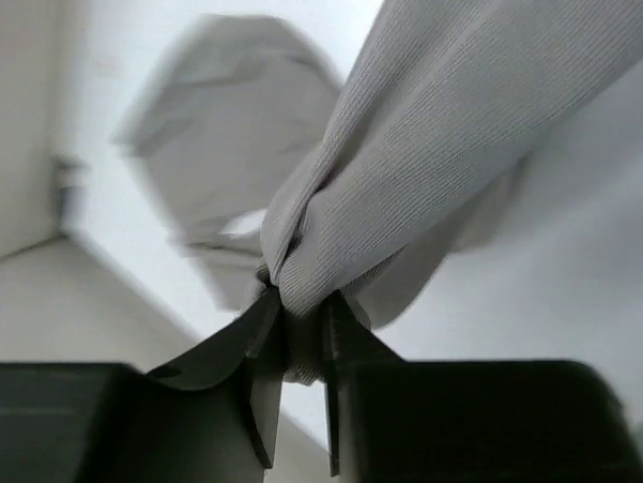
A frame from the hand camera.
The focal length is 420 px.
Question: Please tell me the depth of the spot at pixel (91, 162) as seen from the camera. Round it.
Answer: ~24 in.

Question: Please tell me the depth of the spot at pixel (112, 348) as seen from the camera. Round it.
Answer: ~23 in.

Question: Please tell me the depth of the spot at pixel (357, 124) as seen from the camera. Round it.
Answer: ~5 in.

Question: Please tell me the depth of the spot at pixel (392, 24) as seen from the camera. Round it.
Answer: ~5 in.

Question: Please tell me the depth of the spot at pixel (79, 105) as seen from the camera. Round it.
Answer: ~22 in.

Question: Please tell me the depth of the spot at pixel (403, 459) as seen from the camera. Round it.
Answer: ~1 in.

